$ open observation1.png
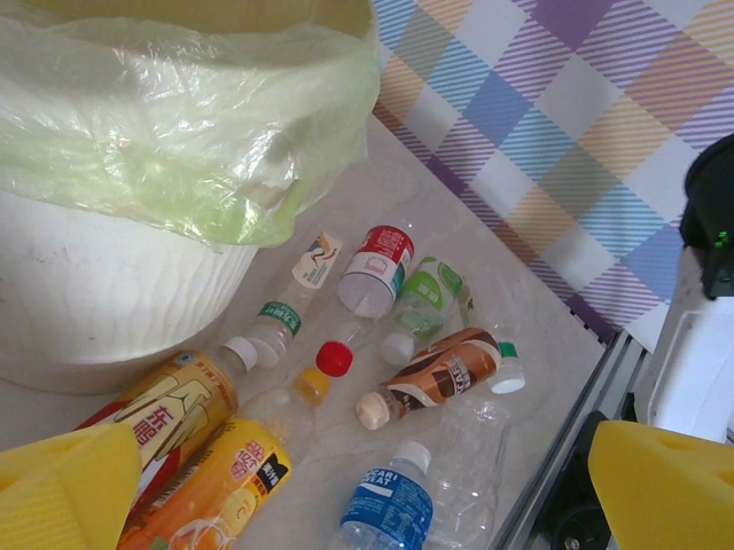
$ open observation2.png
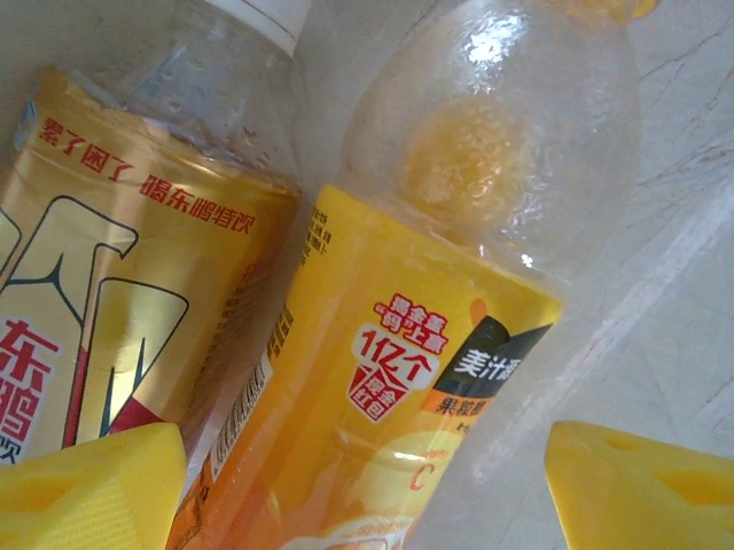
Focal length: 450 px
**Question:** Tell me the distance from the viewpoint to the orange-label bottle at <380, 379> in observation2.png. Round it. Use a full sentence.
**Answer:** The orange-label bottle at <380, 379> in observation2.png appears at a camera distance of 0.09 m.

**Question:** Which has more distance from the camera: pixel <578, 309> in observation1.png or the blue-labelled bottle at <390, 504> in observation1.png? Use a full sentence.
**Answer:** Looking at the blue-labelled bottle at <390, 504> in observation1.png and pixel <578, 309> in observation1.png, the one further back is pixel <578, 309> in observation1.png.

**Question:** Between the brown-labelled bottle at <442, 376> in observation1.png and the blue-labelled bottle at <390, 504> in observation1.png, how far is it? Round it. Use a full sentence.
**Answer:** The blue-labelled bottle at <390, 504> in observation1.png and the brown-labelled bottle at <442, 376> in observation1.png are 0.14 m apart.

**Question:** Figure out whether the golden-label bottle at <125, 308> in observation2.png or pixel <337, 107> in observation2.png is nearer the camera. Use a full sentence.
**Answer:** Between pixel <337, 107> in observation2.png and the golden-label bottle at <125, 308> in observation2.png, the one that comes first in depth is the golden-label bottle at <125, 308> in observation2.png.

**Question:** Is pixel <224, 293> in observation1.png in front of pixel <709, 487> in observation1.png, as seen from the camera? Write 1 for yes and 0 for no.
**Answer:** 0

